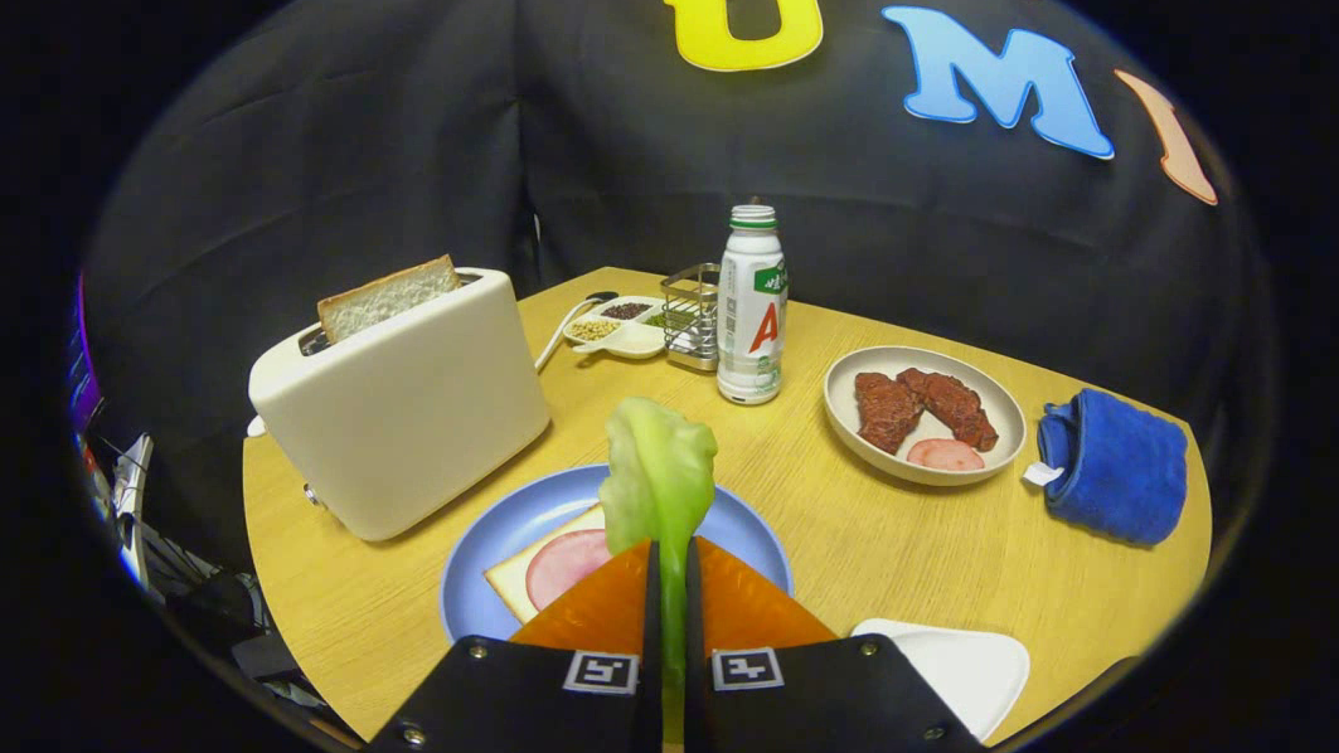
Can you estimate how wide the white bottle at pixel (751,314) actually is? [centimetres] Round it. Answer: Around 6 centimetres.
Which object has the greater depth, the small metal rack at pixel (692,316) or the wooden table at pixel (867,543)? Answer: The small metal rack.
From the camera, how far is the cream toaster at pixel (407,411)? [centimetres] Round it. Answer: Around 24 centimetres.
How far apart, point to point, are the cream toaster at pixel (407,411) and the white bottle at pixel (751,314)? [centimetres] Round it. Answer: Around 29 centimetres.
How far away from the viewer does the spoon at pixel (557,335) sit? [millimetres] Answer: Around 530 millimetres.
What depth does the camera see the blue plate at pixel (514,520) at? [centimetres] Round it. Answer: Around 27 centimetres.
